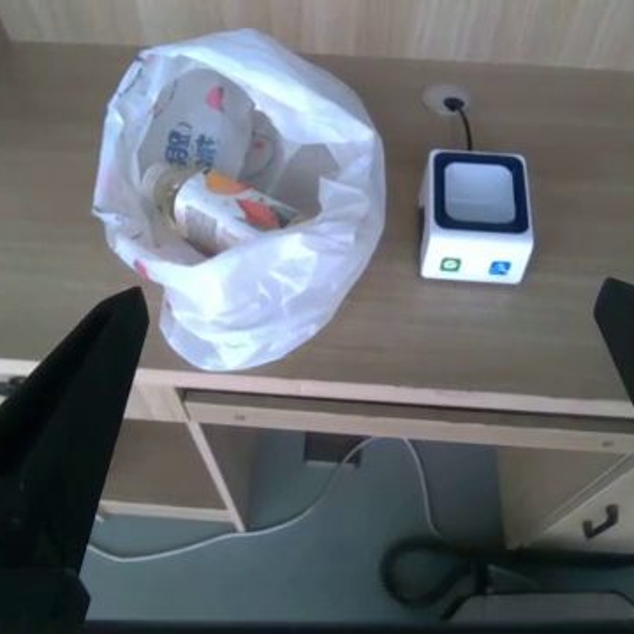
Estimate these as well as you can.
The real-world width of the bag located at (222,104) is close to 25.5 cm.
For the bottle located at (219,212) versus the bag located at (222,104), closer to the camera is the bottle.
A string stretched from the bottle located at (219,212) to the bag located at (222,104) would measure 15.4 cm.
